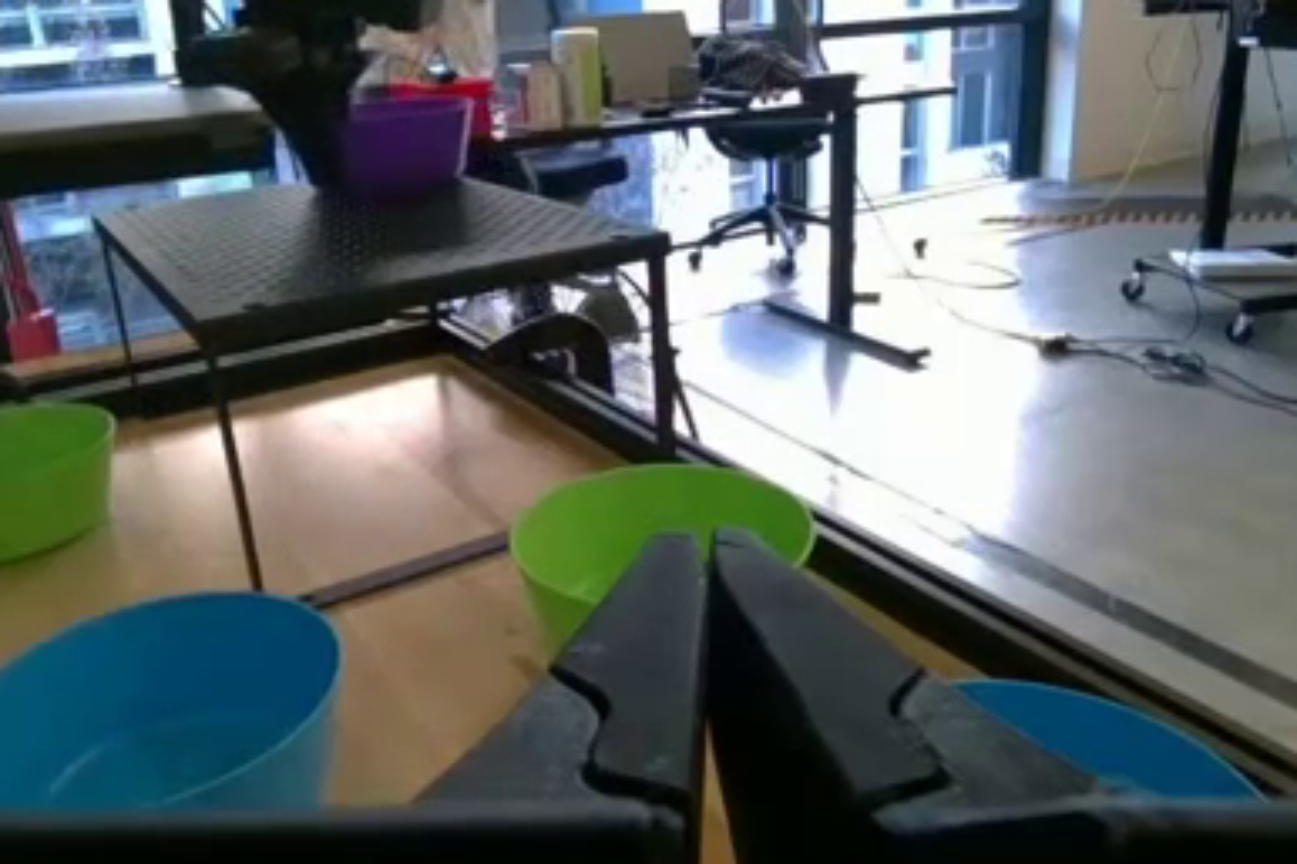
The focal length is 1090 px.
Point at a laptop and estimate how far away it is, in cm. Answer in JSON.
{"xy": [650, 68], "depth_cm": 264.8}
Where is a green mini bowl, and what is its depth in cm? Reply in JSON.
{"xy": [593, 522], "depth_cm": 47.8}
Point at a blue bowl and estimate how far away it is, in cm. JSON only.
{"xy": [159, 711], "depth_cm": 39.5}
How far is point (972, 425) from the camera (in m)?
2.916
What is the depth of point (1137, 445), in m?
2.741
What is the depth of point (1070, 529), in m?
2.361
